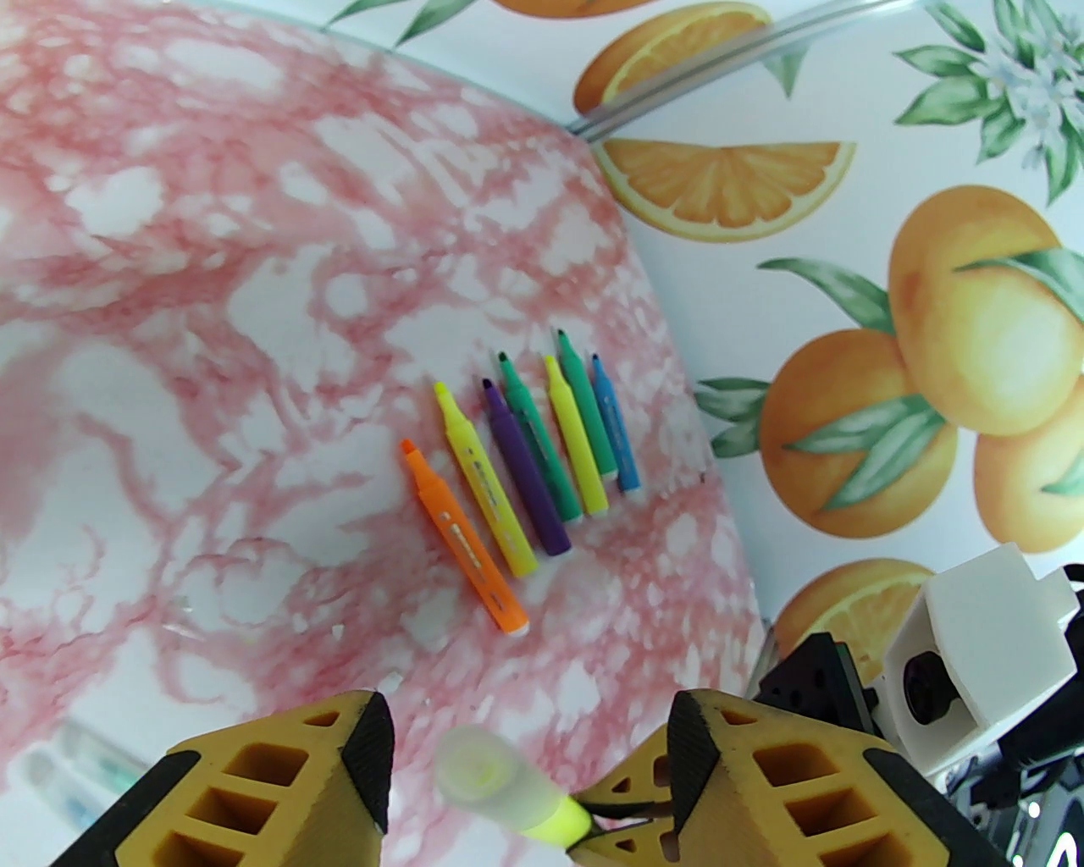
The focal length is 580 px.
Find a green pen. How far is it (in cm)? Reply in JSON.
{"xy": [517, 395], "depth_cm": 36.8}
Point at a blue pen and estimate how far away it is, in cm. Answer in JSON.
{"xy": [604, 389], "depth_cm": 46.2}
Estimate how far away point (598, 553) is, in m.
0.41
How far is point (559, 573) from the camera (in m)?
0.36
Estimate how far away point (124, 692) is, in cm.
14.3
